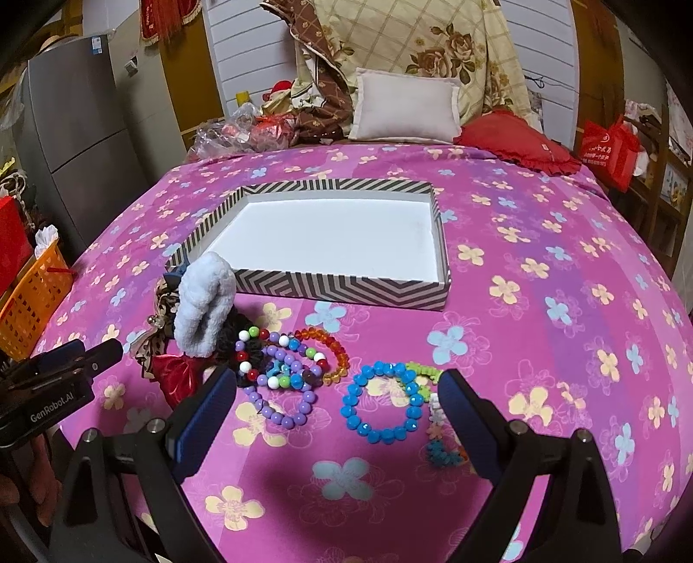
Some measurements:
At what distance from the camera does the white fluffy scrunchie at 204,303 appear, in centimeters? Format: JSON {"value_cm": 18.3}
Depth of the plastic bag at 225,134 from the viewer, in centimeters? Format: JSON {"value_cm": 87.5}
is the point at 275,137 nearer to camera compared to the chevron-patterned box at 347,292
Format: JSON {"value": false}
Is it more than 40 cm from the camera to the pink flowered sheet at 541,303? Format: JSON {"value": false}
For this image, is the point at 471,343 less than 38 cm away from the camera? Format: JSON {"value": true}
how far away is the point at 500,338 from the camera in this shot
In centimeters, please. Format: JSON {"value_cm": 20.7}
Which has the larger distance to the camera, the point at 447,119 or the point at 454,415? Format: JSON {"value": "point at 447,119"}
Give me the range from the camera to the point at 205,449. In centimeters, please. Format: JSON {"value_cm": 7.5}
